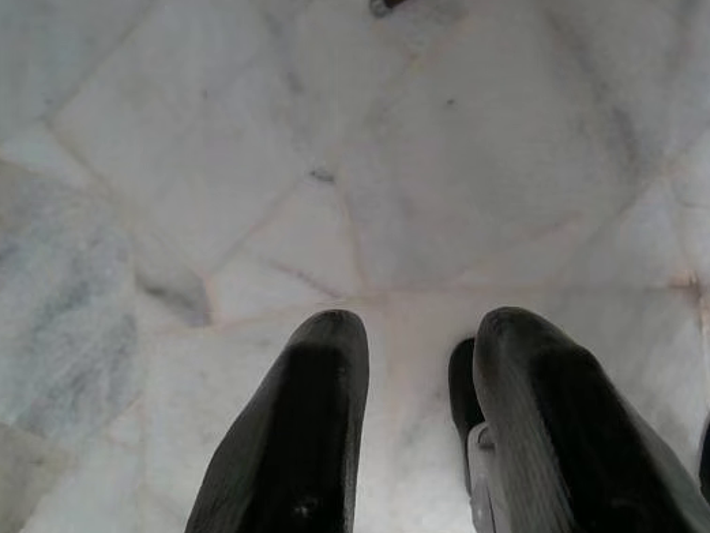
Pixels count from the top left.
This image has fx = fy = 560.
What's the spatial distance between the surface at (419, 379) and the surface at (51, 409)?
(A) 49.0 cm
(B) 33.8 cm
A
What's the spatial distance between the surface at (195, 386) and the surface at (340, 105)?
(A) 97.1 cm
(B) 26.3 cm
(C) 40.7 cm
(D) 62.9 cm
C
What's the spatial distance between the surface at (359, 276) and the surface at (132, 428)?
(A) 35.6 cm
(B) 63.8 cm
A
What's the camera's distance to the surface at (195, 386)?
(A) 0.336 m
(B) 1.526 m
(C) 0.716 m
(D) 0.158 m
C
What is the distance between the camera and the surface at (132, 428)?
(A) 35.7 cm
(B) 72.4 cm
B
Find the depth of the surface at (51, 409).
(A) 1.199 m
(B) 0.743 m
B
